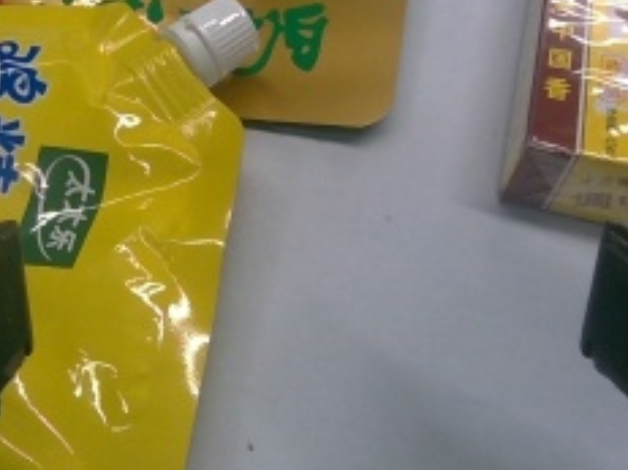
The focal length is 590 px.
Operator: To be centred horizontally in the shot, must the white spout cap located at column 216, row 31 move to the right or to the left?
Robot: right
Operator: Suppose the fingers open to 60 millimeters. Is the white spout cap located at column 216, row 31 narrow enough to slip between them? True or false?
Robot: true
